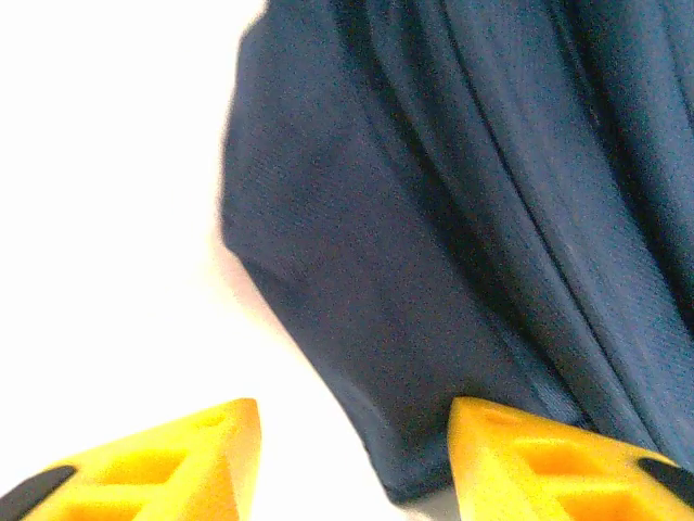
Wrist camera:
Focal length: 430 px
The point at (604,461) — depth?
Roughly 64 millimeters from the viewpoint.

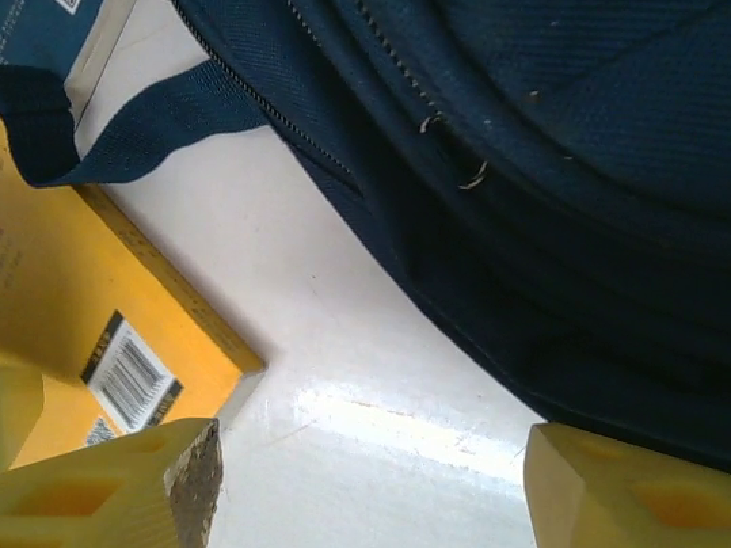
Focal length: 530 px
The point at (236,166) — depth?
Roughly 175 millimeters from the viewpoint.

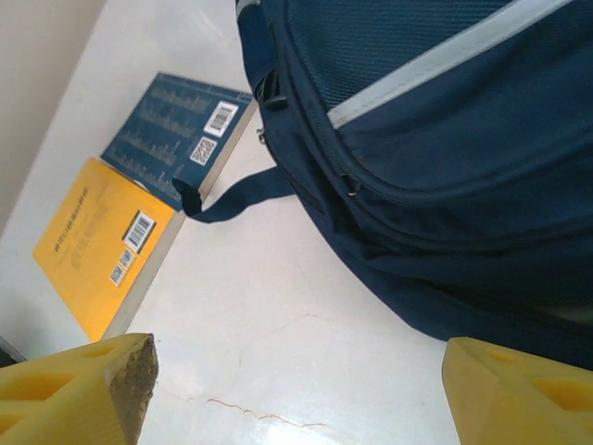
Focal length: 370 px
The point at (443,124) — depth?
Roughly 145 millimeters from the viewpoint.

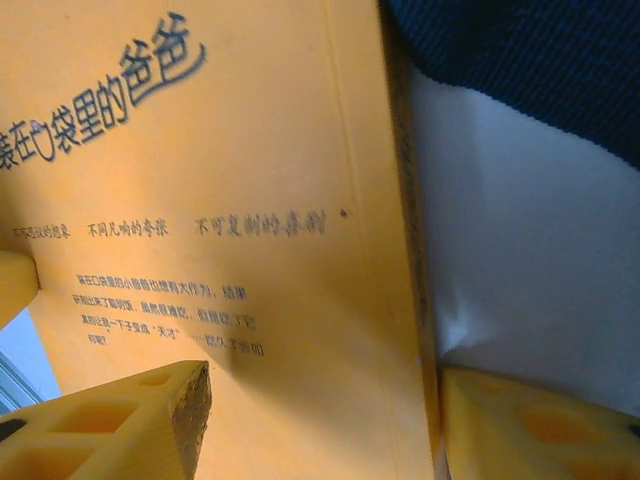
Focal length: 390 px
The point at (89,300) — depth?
Roughly 128 millimeters from the viewpoint.

